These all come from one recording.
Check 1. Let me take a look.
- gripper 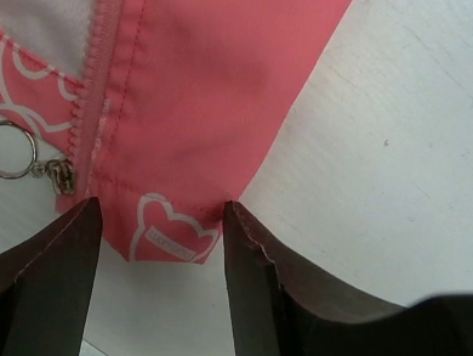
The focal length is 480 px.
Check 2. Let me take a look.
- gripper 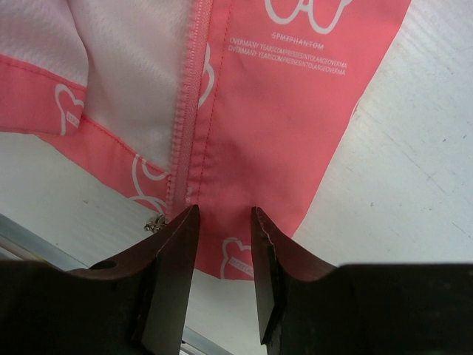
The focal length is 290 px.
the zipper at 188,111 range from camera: 0.139 meters
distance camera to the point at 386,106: 0.148 meters
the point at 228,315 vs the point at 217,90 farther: The point at 228,315
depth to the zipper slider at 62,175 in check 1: 0.162 meters
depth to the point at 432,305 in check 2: 0.032 meters
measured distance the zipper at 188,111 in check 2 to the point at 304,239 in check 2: 0.099 meters
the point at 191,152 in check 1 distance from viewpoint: 0.152 meters
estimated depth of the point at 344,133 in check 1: 0.176 meters
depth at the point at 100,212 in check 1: 0.163 meters
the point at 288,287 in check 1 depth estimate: 0.085 meters
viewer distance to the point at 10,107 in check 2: 0.100 meters
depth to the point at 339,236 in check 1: 0.189 meters
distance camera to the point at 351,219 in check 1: 0.187 meters
